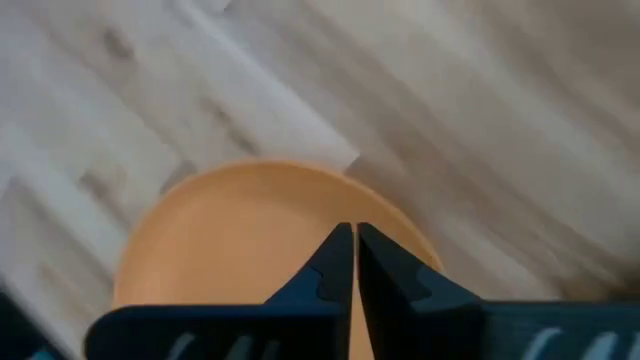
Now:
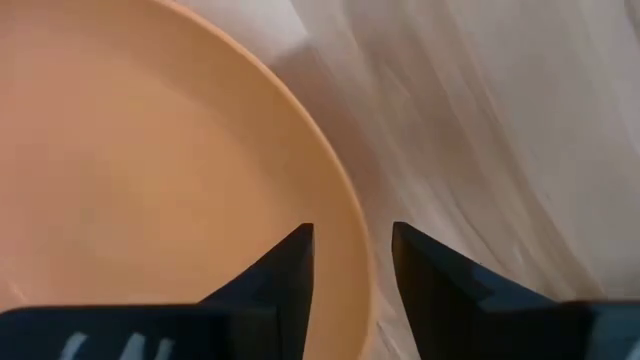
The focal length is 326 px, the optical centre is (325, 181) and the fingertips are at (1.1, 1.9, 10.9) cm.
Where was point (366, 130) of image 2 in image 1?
[412, 197]
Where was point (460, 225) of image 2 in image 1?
[499, 243]
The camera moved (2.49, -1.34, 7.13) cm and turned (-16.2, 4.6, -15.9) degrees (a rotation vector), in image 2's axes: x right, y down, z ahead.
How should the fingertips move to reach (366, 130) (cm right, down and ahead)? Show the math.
In image 1: (412, 197)
Lens distortion: small
Corrected for the turn = (412, 197) rotated by (16.2, -4.6, 15.9) degrees = (391, 125)
Shift in x = 391 - 366 = 25 px
Pixels from centre = 391 - 325 = 66 px
Depth = (focal length * move right - pixels from centre * move ahead) / shift = (326 * 2.49 - 66 * 7.13) / 25 = (811.74 - 470.58) / 25 = 341.16 / 25 = 13.6 cm
Right of the camera = (x - centre x) * depth / focal length = (366 - 325) * 13.6 / 326 = 1.7 cm
Down from the camera = (y - centre y) * depth / focal length = (130 - 181) * 13.6 / 326 = -2.1 cm
From the fingertips = (right, down, depth) - fingertips = (1.7, -2.1, 13.6) - (1.1, 1.9, 10.9) = (0.6, -4.0, 2.7) cm
Between the fingers? no
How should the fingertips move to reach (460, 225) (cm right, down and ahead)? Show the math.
In image 1: (499, 243)
Lens distortion: small
Corrected for the turn = (499, 243) rotated by (16.2, -4.6, 15.9) degrees = (453, 189)
Shift in y = 189 - 225 = -36 px
Pixels from centre = 189 - 181 = 8 px
Depth = (focal length * move down - pixels from centre * move ahead) / shift = (326 * (-1.34) - 8 * 7.13) / (-36) = (-436.84 - 57.04) / (-36) = -493.88 / (-36) = 13.7 cm
Right of the camera = (x - centre x) * depth / focal length = (460 - 325) * 13.7 / 326 = 5.7 cm
Down from the camera = (y - centre y) * depth / focal length = (225 - 181) * 13.7 / 326 = 1.8 cm
From the fingertips = (right, down, depth) - fingertips = (5.7, 1.8, 13.7) - (1.1, 1.9, 10.9) = (4.6, -0.1, 2.8) cm
Between the fingers? no
